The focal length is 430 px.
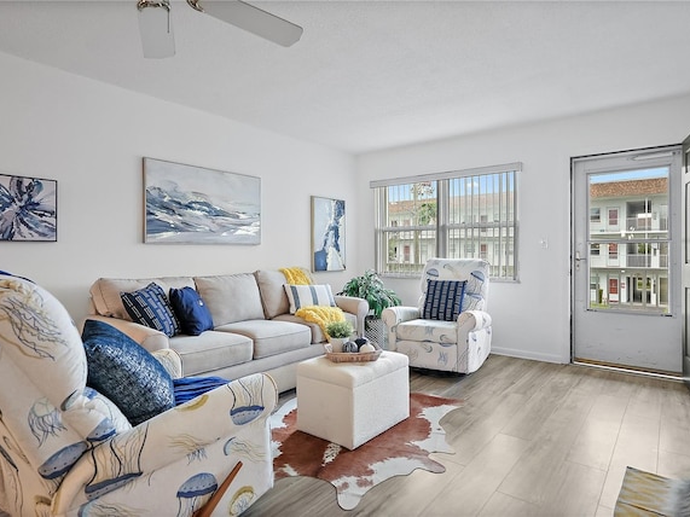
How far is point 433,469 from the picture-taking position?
226cm

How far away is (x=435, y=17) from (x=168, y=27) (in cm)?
145

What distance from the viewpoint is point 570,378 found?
3882 millimetres

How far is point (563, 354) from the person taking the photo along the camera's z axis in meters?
4.42

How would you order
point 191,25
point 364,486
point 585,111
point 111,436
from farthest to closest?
point 585,111 → point 191,25 → point 364,486 → point 111,436

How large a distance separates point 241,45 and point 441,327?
9.15ft

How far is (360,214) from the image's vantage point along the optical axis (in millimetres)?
6053

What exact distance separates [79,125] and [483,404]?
12.2 ft

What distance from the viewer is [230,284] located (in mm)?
3949

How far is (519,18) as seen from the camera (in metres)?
2.48

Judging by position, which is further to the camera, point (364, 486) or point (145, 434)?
point (364, 486)

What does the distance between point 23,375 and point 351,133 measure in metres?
4.21

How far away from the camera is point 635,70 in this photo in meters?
3.21

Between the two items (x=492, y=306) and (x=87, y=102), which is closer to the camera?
(x=87, y=102)

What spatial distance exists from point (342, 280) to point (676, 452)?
12.9 ft

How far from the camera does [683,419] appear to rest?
290 cm

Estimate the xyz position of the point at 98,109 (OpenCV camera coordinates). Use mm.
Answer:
(-1926, -1166, 3411)

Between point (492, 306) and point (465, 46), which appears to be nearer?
point (465, 46)

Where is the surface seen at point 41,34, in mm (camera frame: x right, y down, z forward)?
(-1863, -1377, 2684)

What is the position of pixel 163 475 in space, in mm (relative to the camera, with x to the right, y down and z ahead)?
(-630, 755, 1516)

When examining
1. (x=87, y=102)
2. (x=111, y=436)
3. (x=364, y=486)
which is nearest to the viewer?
(x=111, y=436)

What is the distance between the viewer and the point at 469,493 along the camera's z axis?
2.03 m

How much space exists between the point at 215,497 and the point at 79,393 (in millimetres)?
678
